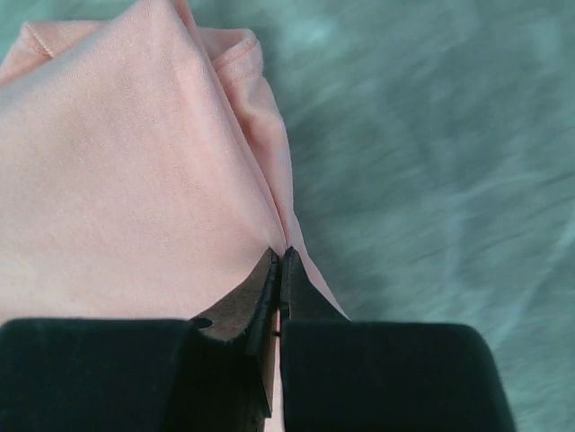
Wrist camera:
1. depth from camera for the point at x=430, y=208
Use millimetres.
172 millimetres
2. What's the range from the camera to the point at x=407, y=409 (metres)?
0.029 metres
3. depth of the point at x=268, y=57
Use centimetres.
14.1 centimetres
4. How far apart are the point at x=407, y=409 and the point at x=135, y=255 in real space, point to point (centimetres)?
15.6 centimetres
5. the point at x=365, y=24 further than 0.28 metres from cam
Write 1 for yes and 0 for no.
0
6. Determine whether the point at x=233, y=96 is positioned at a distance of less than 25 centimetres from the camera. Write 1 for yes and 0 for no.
1
